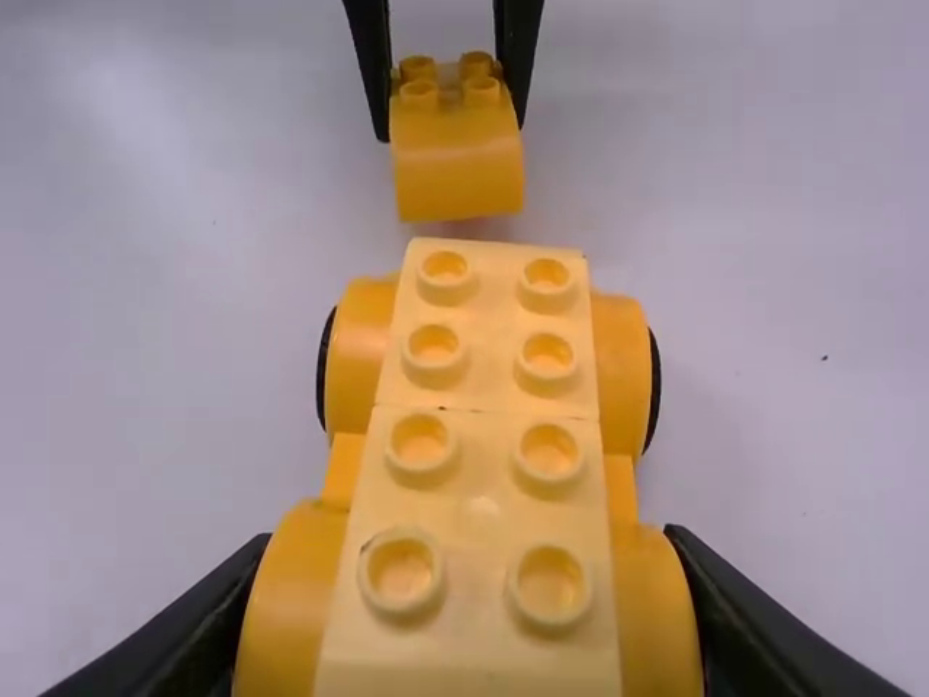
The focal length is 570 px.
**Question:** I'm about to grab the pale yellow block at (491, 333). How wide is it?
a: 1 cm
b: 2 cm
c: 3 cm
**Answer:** c

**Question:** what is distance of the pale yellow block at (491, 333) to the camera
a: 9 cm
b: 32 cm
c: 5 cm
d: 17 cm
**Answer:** a

